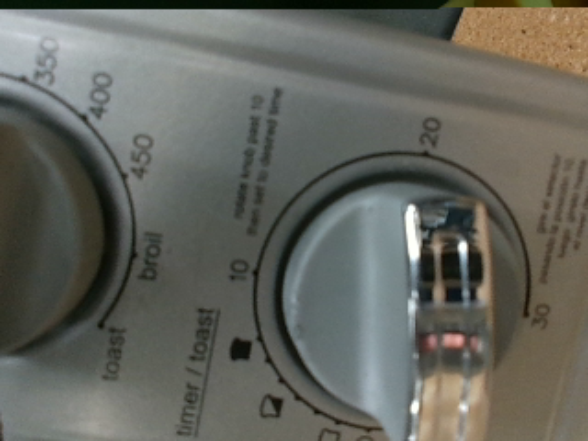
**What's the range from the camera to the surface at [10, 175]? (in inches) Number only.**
2.7

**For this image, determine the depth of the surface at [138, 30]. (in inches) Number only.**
3.0

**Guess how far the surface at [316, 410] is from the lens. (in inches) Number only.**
3.5

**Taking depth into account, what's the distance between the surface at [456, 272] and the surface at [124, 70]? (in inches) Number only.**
2.0

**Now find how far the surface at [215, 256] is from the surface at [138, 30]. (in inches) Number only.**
1.3

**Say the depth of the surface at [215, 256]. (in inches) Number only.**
3.2

